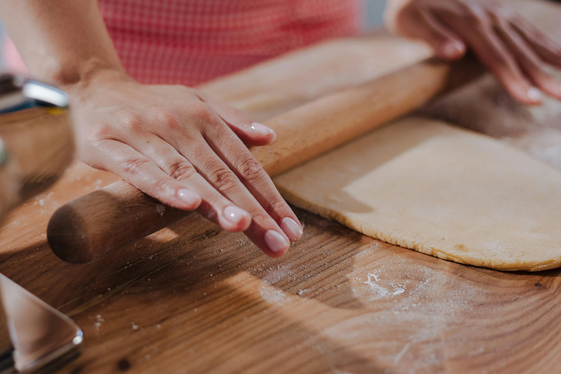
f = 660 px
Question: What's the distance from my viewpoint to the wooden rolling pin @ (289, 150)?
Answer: ~46 cm

